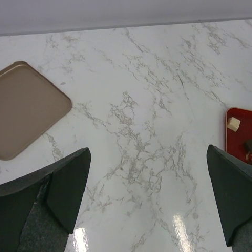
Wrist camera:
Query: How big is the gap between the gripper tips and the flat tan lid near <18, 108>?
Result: 422 mm
